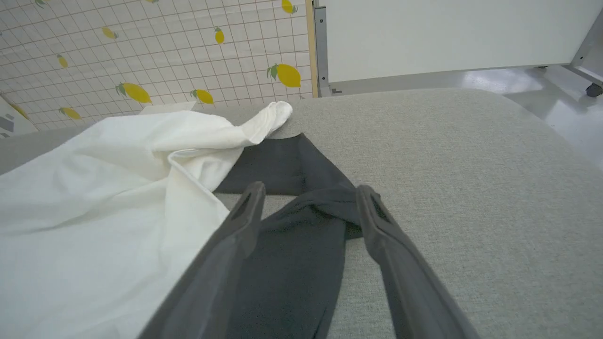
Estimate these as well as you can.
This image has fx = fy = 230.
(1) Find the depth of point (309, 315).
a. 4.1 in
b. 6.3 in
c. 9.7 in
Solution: b
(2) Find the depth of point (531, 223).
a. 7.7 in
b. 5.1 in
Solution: a
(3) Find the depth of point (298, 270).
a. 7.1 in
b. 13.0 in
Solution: a
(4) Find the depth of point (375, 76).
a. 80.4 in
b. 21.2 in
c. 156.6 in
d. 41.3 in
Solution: d
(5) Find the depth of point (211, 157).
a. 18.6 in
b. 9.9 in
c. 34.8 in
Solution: b
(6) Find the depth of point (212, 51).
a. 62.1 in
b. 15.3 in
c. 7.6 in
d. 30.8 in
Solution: d
